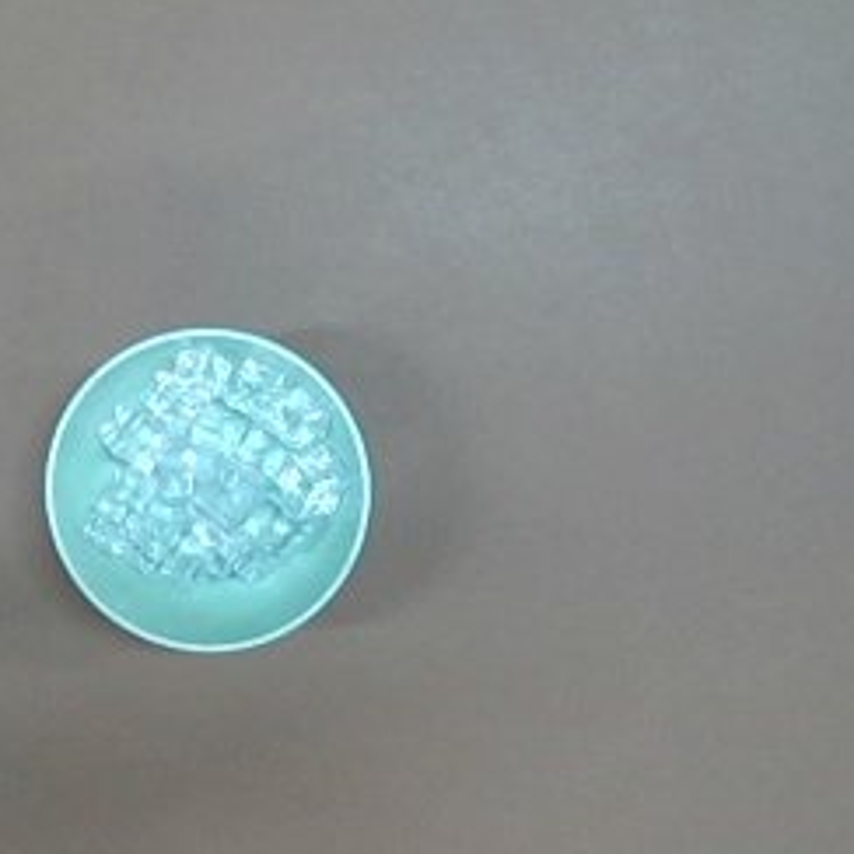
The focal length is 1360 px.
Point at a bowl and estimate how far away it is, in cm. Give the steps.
Location: (211, 582)
Edges: (93, 375), (323, 605)
Size in the image = √((323 - 93)² + (605 - 375)²) = 325 px
Actual size ≈ 13.6 cm
Distance from the camera = focal length × actual size / size in the image = 1360 × 13.6 / 325 = 56.9 cm
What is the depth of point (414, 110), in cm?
58.5
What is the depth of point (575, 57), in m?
0.581
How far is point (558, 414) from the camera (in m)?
0.604
